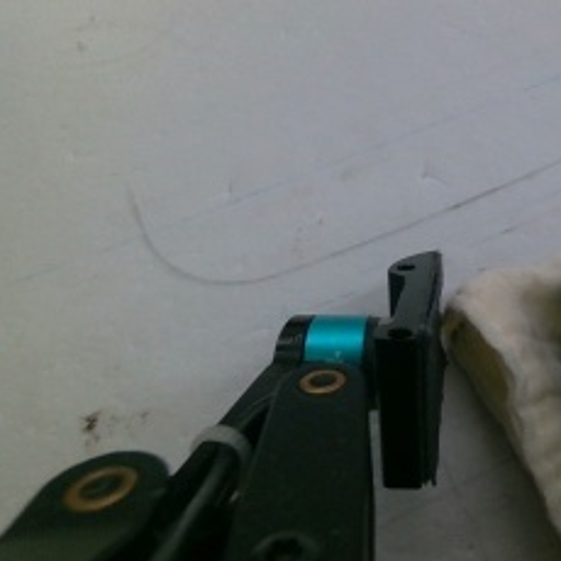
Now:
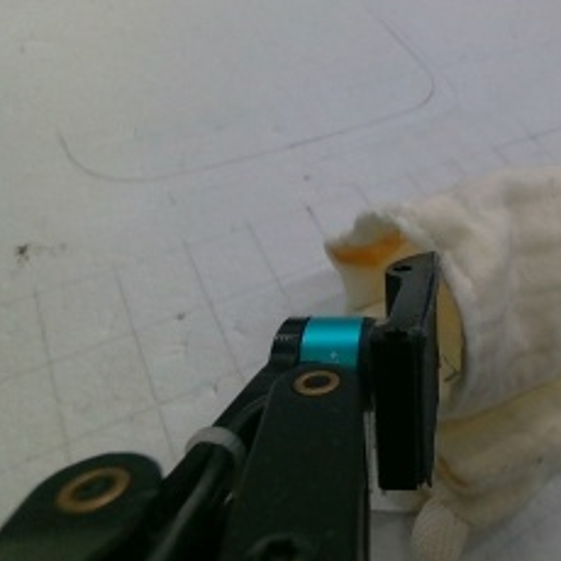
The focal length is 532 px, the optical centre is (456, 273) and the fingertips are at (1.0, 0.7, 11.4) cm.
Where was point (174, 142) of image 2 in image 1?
[285, 206]
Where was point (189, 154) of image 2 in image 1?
[307, 229]
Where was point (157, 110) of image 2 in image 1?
[258, 146]
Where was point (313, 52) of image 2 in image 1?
[471, 20]
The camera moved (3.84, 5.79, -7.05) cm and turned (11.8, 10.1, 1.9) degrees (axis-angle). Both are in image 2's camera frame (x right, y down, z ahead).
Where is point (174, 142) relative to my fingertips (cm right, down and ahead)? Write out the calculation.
Same point in image 1: (285, 206)
Lens distortion: small
With the camera's turn undone = (285, 206) rotated by (-11.8, -10.1, -1.9) degrees = (174, 323)
Parallax in y = 323 - 142 = 181 px
Pixels from centre = 323 - 273 = 50 px
Depth = (focal length × move down - pixels from centre × move ahead) / parallax = (532 × 5.79 - 50 × (-7.05)) / 181 = (3080.28 - (-352.5)) / 181 = 3432.78 / 181 = 19.0 cm
Right of the camera = (x - centre x) × depth / focal length = (174 - 456) × 19.0 / 532 = -10.1 cm
Down from the camera = (y - centre y) × depth / focal length = (142 - 273) × 19.0 / 532 = -4.7 cm
From the fingertips = (right, down, depth) - fingertips = (-10.1, -4.7, 19.0) - (1.0, 0.7, 11.4) = (-11.1, -5.4, 7.6) cm
Between the fingers? no
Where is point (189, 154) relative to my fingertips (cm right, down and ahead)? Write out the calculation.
Same point in image 1: (307, 229)
Lens distortion: small
With the camera's turn undone = (307, 229) rotated by (-11.8, -10.1, -1.9) degrees = (198, 347)
Parallax in y = 347 - 154 = 193 px
Pixels from centre = 347 - 273 = 74 px
Depth = (focal length × move down - pixels from centre × move ahead) / parallax = (532 × 5.79 - 74 × (-7.05)) / 193 = (3080.28 - (-521.7)) / 193 = 3601.98 / 193 = 18.7 cm
Right of the camera = (x - centre x) × depth / focal length = (189 - 456) × 18.7 / 532 = -9.4 cm
Down from the camera = (y - centre y) × depth / focal length = (154 - 273) × 18.7 / 532 = -4.2 cm
From the fingertips = (right, down, depth) - fingertips = (-9.4, -4.2, 18.7) - (1.0, 0.7, 11.4) = (-10.4, -4.9, 7.3) cm
Between the fingers? no
